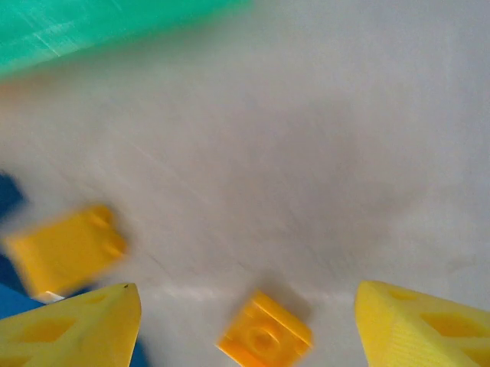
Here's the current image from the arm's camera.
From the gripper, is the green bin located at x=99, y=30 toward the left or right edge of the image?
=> left
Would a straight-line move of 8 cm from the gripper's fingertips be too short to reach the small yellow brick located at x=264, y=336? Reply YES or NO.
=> NO
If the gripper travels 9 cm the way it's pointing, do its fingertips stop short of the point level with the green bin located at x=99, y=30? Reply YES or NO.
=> NO
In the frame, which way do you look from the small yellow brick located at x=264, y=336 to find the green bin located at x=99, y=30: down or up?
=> up
